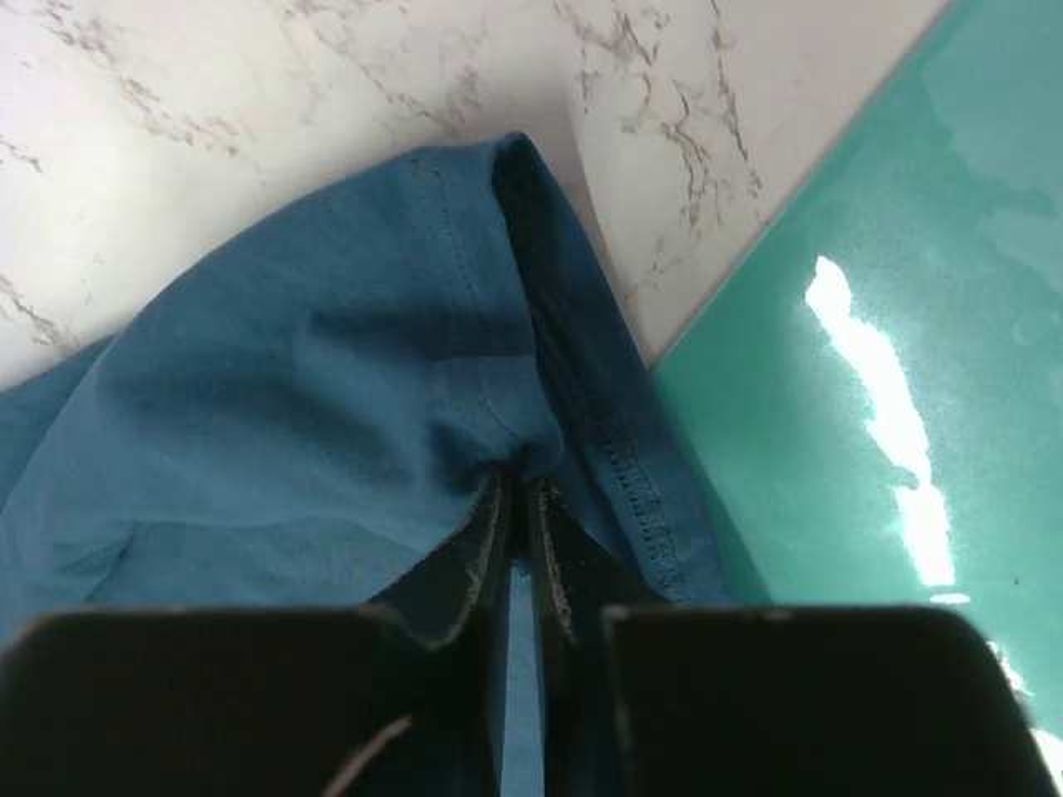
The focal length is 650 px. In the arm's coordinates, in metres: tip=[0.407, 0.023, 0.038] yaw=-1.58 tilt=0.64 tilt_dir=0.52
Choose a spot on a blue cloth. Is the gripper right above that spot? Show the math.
Blue cloth: pixel (304, 414)
Spot straight below the gripper: (552, 452)
Error right in the picture ~ -0.061 m
Error up in the picture ~ 0.010 m
Picture right, in the arm's axes = (cos(yaw), sin(yaw)) = (cos(-1.58), sin(-1.58)) = (-0.009, -1.000)
Picture up, in the arm's axes = (-sin(yaw), cos(yaw)) = (1.000, -0.009)
Move = error right * picture right + error up * picture up = -0.061 * (-0.009, -1.000) + 0.010 * (1.000, -0.009) = (0.011, 0.061) m
New position = tip + move = (0.407, 0.023) + (0.011, 0.061) = (0.418, 0.084) m
Distance to move = sqrt(0.011**2 + 0.061**2) = 0.062 m
Lined up (within 0.02 m)? 0.062 >= 0.02, so no
